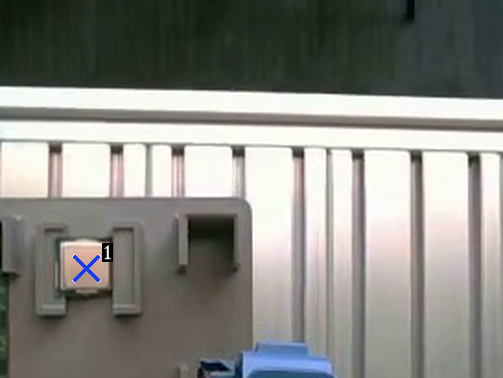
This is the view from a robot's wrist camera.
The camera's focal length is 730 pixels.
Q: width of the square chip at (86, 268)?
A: Approx. 2.9 centimeters.
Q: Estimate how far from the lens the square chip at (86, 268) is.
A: Approx. 45.1 centimeters.
